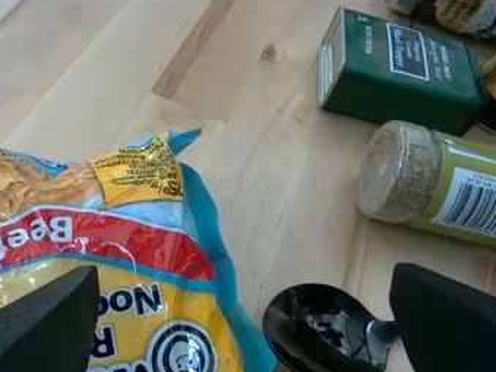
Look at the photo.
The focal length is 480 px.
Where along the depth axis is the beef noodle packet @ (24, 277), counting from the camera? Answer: 13.7 cm.
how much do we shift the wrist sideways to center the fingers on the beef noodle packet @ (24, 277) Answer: Left: 6.2 cm.
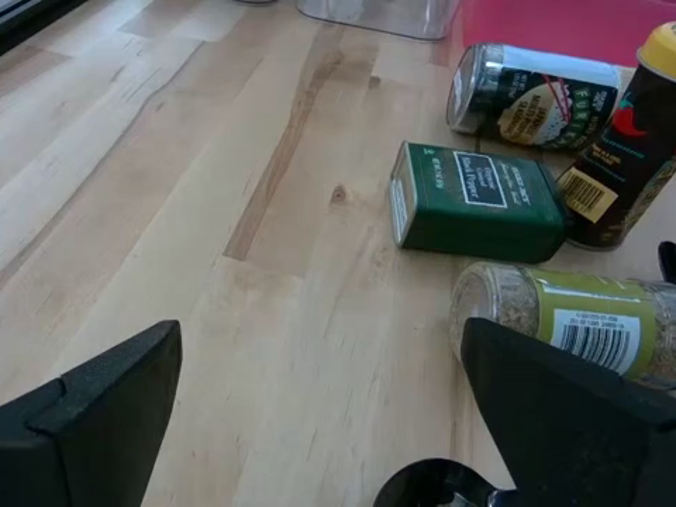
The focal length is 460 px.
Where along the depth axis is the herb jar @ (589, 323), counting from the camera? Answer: 17.1 cm.
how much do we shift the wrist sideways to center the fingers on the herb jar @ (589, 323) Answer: Right: 10.6 cm.
